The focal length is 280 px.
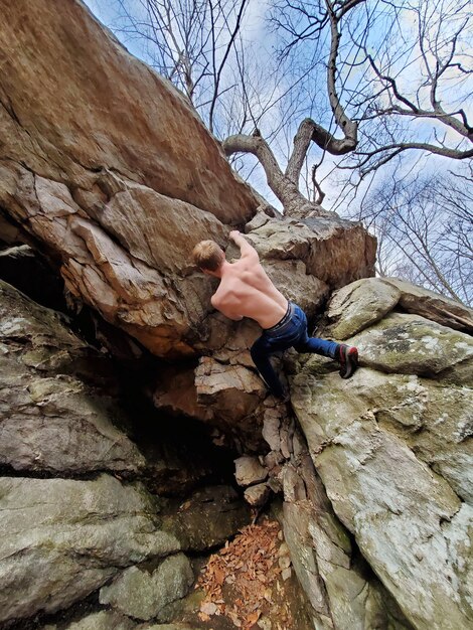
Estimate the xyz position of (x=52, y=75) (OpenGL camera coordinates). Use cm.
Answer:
(-218, 284, -335)

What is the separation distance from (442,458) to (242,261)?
3006 millimetres

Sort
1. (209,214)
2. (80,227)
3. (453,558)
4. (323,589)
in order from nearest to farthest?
(453,558), (323,589), (80,227), (209,214)

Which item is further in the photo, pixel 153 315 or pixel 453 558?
pixel 153 315

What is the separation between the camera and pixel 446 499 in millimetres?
2430

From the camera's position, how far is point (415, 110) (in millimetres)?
7609

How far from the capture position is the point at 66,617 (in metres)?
2.73

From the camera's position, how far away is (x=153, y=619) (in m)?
2.96

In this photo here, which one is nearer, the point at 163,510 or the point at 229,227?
the point at 163,510

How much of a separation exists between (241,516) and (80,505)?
236cm

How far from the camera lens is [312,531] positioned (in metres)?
3.12

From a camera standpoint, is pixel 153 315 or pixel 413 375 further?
pixel 153 315

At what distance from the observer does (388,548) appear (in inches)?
98.0

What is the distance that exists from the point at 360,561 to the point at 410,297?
11.4 feet

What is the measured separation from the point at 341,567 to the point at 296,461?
114 cm

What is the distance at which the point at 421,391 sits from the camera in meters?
3.03

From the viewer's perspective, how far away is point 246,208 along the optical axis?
17.7ft

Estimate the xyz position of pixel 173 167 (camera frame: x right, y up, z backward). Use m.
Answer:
(-0.98, 2.30, -4.40)

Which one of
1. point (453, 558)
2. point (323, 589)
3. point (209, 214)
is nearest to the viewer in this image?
point (453, 558)

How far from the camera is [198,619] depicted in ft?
10.1

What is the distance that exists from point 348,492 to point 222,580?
2.05 m

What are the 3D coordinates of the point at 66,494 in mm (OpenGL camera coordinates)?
(-1952, -2068, -3252)

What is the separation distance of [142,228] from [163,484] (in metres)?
3.76
